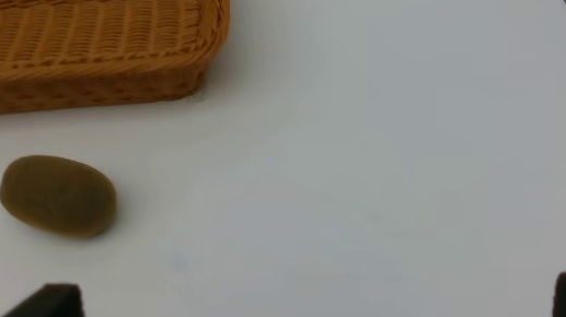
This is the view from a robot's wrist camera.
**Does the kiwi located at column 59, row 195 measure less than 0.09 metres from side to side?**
Yep

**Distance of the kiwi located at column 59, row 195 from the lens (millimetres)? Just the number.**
430

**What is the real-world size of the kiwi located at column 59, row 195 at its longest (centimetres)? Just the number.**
7.6

